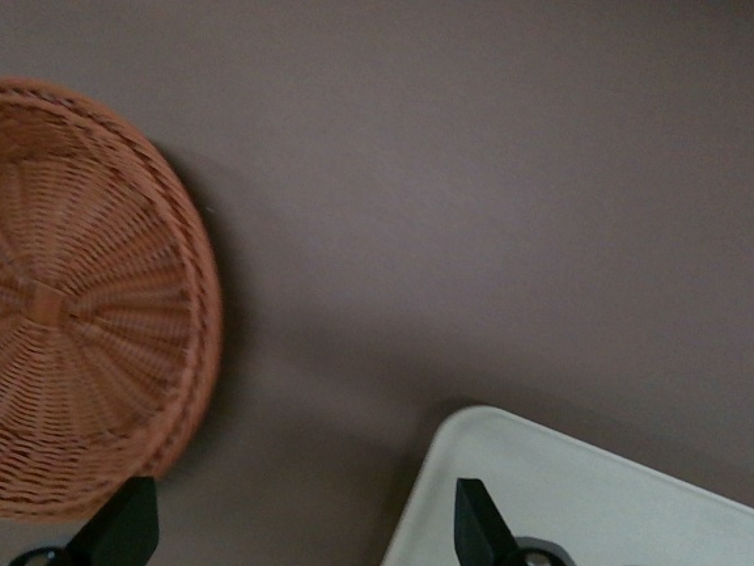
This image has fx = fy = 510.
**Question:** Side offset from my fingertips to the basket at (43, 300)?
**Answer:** It comes to 21.1 centimetres to the left.

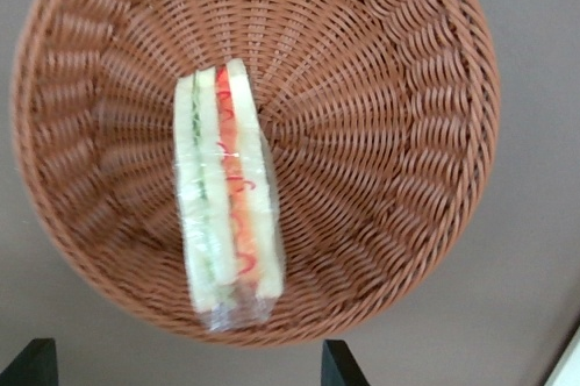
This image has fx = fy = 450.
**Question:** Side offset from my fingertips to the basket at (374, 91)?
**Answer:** It comes to 11.1 centimetres to the right.

